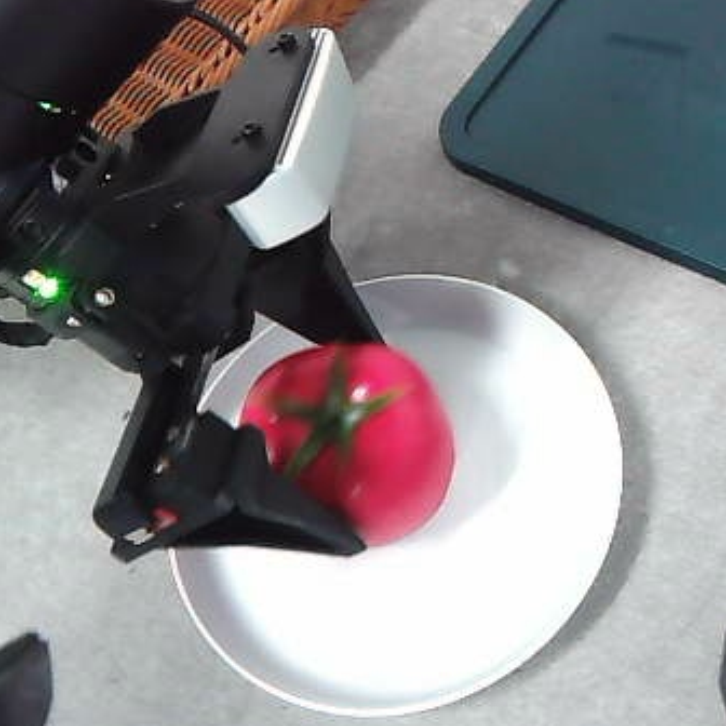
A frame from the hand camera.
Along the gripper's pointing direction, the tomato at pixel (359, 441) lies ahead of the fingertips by 0.210 m.
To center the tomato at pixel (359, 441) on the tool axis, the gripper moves 0.010 m left and 0.055 m down.
